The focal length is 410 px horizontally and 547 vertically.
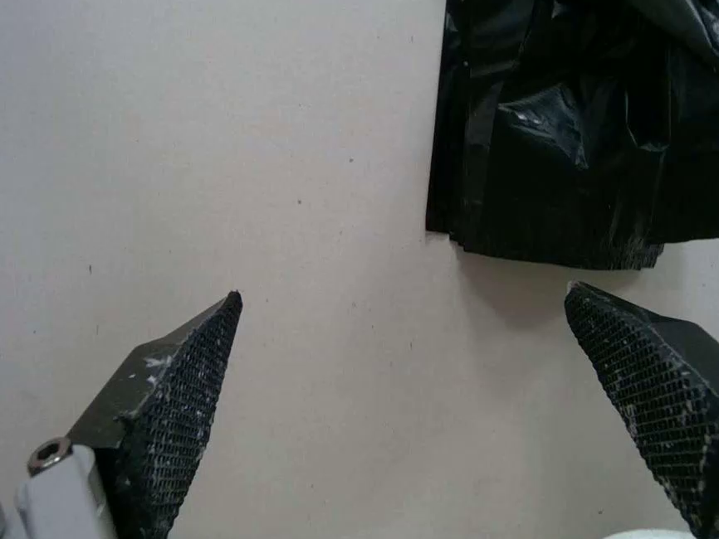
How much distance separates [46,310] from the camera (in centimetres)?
51.8

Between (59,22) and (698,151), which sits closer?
(698,151)

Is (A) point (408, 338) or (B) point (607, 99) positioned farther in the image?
(A) point (408, 338)

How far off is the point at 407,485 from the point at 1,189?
586mm

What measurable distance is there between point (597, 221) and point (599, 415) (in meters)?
0.249

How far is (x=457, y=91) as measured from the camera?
1.522 feet

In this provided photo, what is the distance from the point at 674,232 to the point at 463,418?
0.965 ft

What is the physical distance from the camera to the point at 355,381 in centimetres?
53.4

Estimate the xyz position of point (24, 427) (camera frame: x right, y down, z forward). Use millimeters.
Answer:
(-444, 157, 543)

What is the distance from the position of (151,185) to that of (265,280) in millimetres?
161

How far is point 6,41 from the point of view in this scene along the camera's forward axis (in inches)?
18.51

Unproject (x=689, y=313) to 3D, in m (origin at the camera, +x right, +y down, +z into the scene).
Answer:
(0.444, 0.045, 0.525)

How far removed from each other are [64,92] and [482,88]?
48.5 cm

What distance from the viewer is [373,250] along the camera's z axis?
1.658 feet

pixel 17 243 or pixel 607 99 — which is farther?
pixel 17 243

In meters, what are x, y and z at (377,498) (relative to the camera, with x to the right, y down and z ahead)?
(0.025, 0.240, 0.563)

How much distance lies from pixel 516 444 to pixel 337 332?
0.274 meters

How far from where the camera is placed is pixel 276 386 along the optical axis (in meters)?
0.534

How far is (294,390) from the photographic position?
0.535 metres

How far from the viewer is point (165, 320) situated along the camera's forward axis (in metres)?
0.519

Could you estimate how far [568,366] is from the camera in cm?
53.3
